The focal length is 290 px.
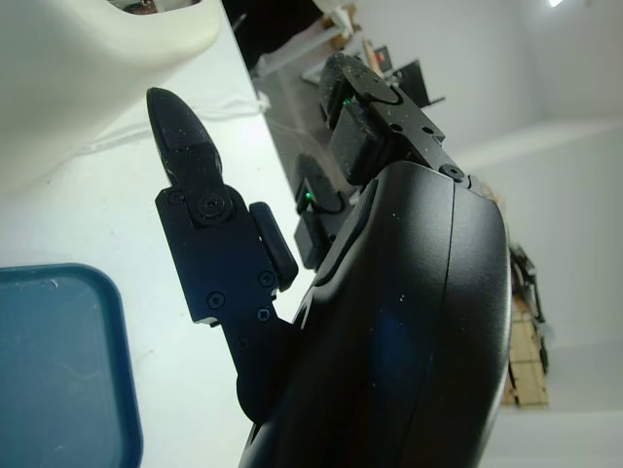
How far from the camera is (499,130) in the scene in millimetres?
2587

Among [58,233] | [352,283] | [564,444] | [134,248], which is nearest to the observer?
[352,283]

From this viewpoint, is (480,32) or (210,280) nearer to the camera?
(210,280)

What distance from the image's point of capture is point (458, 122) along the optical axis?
261.7cm

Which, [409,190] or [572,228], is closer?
[409,190]

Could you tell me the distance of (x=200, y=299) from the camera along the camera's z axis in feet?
0.23

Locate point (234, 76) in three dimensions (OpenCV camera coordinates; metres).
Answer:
(-0.106, -0.240, 0.461)

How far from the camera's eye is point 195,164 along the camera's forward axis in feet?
0.28

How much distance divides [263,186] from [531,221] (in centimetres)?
282.2

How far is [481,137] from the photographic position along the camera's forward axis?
2611 mm

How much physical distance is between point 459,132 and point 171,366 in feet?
9.83

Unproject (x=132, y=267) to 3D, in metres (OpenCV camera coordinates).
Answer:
(-0.142, 0.033, 0.246)

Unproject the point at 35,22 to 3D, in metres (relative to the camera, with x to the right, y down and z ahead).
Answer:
(-0.081, -0.063, 0.085)

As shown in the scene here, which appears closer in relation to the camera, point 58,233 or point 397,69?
point 58,233

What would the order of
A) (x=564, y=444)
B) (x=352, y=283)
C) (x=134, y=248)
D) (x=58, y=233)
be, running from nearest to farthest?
(x=352, y=283) < (x=58, y=233) < (x=134, y=248) < (x=564, y=444)

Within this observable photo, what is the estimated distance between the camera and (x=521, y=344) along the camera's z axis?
2.25 metres

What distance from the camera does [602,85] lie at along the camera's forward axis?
2.33m

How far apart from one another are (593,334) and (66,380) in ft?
11.80

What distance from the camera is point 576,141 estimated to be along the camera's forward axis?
237.5 cm

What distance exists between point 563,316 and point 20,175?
3.42 metres

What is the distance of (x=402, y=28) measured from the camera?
2.62 meters

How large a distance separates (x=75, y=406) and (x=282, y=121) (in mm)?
2454

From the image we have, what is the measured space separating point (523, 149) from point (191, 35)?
3055 millimetres
